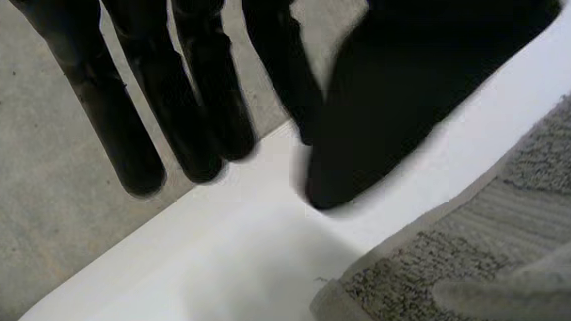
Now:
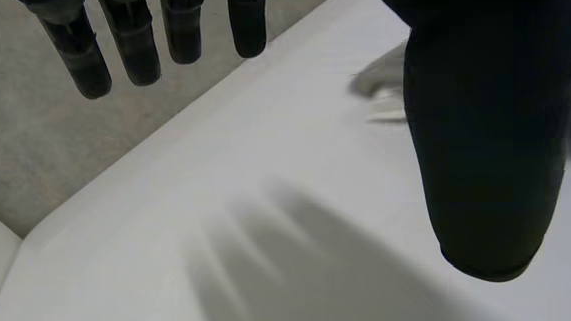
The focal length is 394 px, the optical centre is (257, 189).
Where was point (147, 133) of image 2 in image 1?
[186, 188]
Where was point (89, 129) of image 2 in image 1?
[109, 181]
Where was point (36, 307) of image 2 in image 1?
out of view
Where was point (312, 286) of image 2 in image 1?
out of view
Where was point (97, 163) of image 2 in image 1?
[116, 227]
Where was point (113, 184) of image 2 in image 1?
[136, 265]
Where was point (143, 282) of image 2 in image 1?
out of view
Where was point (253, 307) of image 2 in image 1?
out of view
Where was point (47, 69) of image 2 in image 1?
[59, 99]
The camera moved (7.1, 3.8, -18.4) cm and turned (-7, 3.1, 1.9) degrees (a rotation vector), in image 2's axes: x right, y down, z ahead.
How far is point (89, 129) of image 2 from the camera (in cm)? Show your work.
Match in image 1: (109, 181)
Lens distortion: small
Corrected for the turn = (109, 181) rotated by (7, -3.1, -1.9) degrees = (82, 137)
Disparity in y = 137 - 129 = 8 px, too small to triangulate
Depth ≈ 63.9 cm
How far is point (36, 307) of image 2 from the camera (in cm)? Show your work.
Match in image 1: out of view, so can't triangulate
Depth ≈ 37.1 cm
